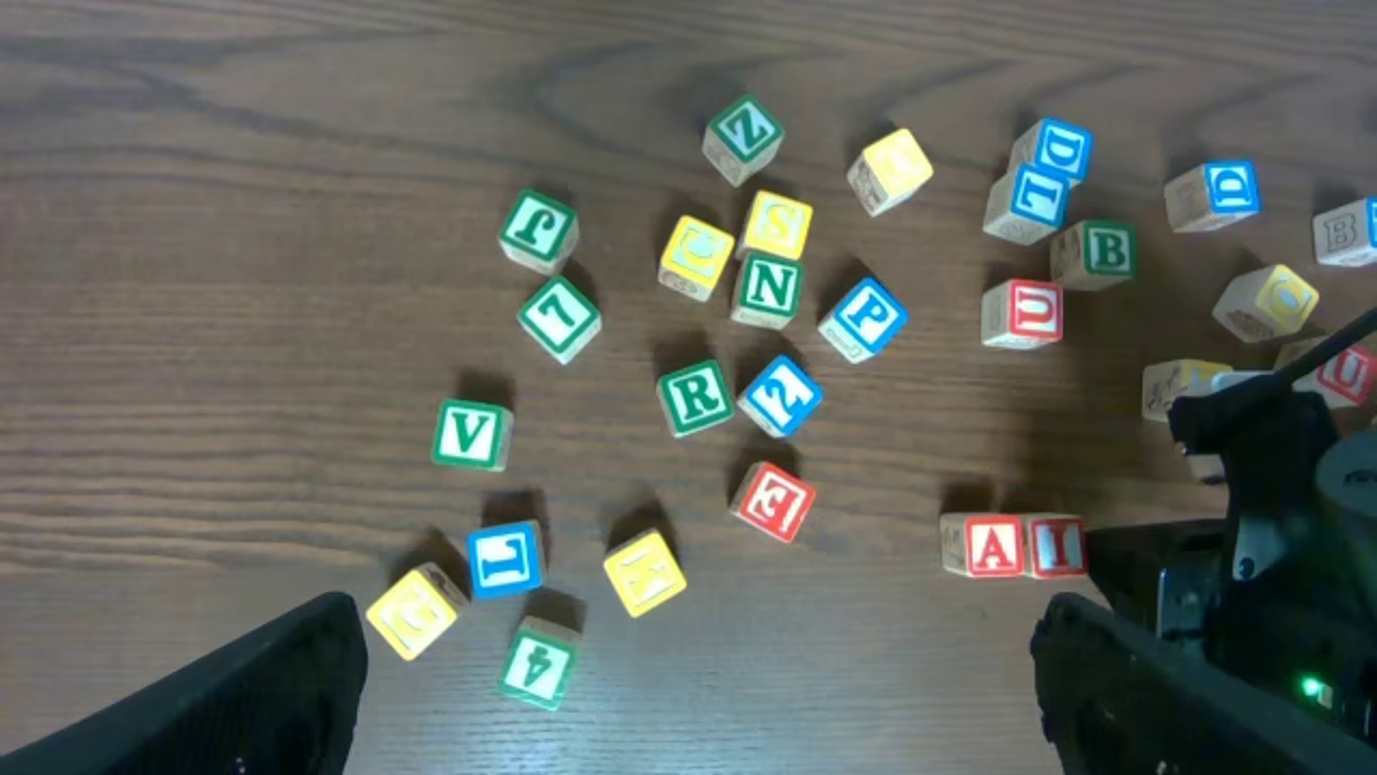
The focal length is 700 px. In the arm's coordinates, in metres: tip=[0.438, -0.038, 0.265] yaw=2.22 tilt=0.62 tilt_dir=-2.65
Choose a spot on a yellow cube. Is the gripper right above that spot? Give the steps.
Yellow cube: pixel (642, 569)
Going straight down, the gripper lands at: (630, 538)
Gap right in the image ≈ 0.006 m
Gap up in the image ≈ -0.014 m
Image right, in the arm's axes = (cos(yaw), sin(yaw)) = (cos(2.22), sin(2.22)) = (-0.605, 0.797)
Image up, in the arm's axes = (-sin(yaw), cos(yaw)) = (-0.797, -0.605)
Move = gap right × image right + gap up × image up = 0.006 × (-0.605, 0.797) + (-0.014) × (-0.797, -0.605) = (0.008, 0.013) m
Target = tip + move = (0.438, -0.038) + (0.008, 0.013) = (0.446, -0.025) m
Distance to move = √(0.008² + 0.013²) = 0.015 m
Lined up (within 0.02 m)? 0.015 < 0.02, so yes
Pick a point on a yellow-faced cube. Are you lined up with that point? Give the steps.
Yellow-faced cube: pixel (782, 216)
Going straight down, the gripper lands at: (630, 538)
Gap right in the image ≈ 0.072 m
Gap up in the image ≈ 0.163 m
Image right, in the arm's axes = (cos(yaw), sin(yaw)) = (cos(2.22), sin(2.22)) = (-0.605, 0.797)
Image up, in the arm's axes = (-sin(yaw), cos(yaw)) = (-0.797, -0.605)
Move = gap right × image right + gap up × image up = 0.072 × (-0.605, 0.797) + 0.163 × (-0.797, -0.605) = (-0.173, -0.041) m
Target = tip + move = (0.438, -0.038) + (-0.173, -0.041) = (0.265, -0.079) m
Distance to move = √((-0.173)² + (-0.041)²) = 0.178 m
Lined up (within 0.02 m)? 0.178 ≥ 0.02, so no
